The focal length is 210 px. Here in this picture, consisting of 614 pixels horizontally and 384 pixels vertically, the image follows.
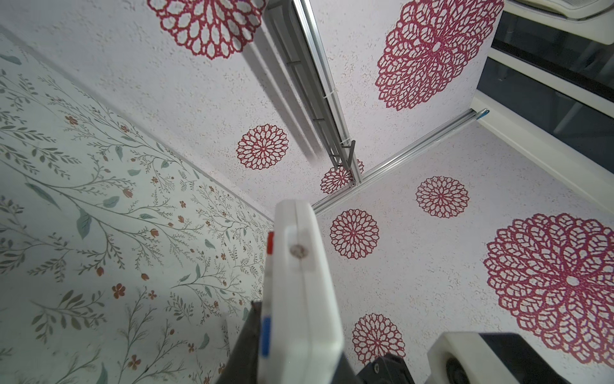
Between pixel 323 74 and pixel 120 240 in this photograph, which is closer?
pixel 120 240

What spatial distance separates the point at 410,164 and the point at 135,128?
98.7 cm

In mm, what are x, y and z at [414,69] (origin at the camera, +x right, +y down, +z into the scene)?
(385, -344, 655)

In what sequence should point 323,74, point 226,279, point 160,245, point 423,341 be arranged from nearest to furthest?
point 160,245 < point 226,279 < point 323,74 < point 423,341

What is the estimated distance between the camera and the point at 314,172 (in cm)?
86.1

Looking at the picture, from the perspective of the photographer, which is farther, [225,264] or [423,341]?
[423,341]

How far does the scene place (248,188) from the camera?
2.588 feet

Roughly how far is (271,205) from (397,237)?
528 millimetres

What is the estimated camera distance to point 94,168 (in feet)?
1.070

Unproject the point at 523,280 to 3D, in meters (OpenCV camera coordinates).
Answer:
(0.722, 0.257, 0.657)

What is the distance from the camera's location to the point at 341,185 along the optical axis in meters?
0.996

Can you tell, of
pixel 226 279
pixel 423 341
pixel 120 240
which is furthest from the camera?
pixel 423 341

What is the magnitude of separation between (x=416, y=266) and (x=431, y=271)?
0.150ft

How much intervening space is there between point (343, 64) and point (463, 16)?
359mm

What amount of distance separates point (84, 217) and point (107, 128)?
0.186 meters

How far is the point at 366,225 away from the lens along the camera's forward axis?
92.3cm

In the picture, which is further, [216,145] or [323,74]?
[216,145]

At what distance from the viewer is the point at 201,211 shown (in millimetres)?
512

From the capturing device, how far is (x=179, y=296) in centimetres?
34.4

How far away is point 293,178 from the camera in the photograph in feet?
2.772

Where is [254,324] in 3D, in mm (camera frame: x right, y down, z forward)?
(-11, 42, 71)

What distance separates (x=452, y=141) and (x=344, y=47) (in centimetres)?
68.4

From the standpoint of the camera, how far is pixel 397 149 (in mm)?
929
